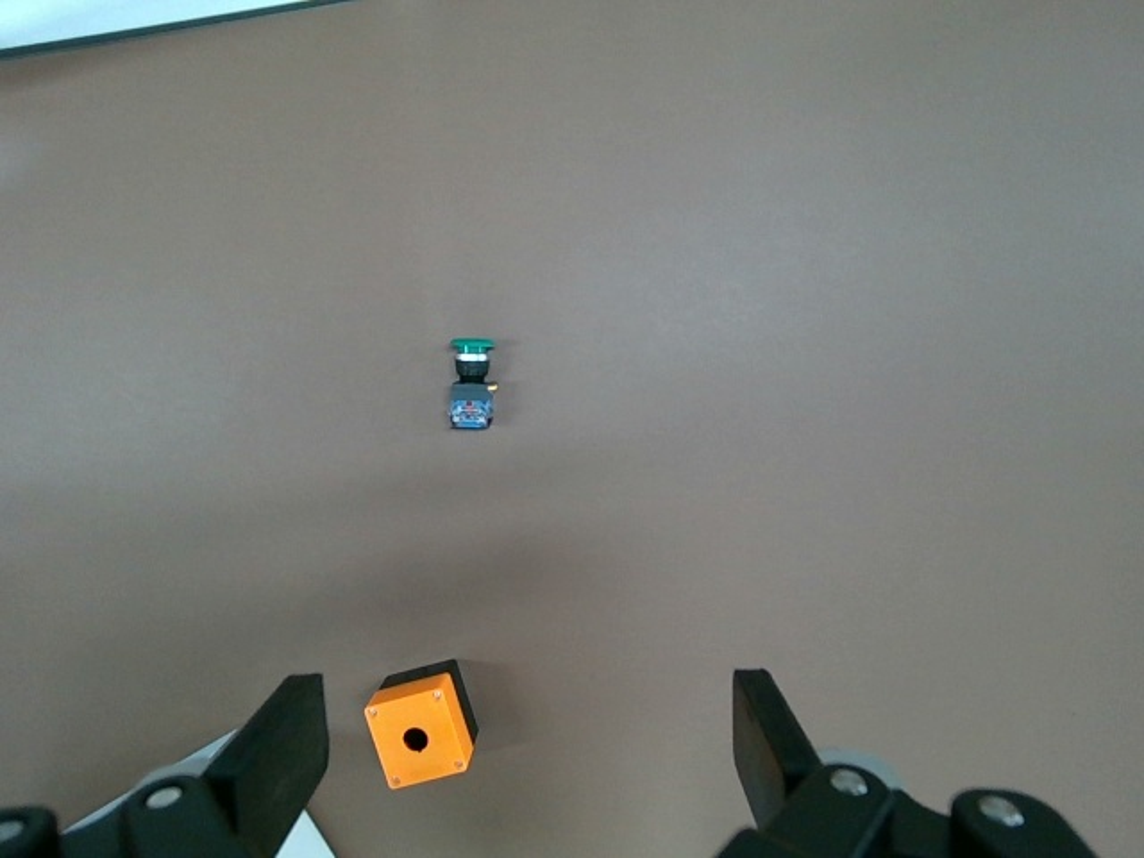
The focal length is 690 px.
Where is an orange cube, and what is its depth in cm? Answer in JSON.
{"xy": [422, 723], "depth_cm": 59.6}
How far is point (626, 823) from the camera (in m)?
0.671
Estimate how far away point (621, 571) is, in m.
0.644
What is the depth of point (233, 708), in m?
0.671
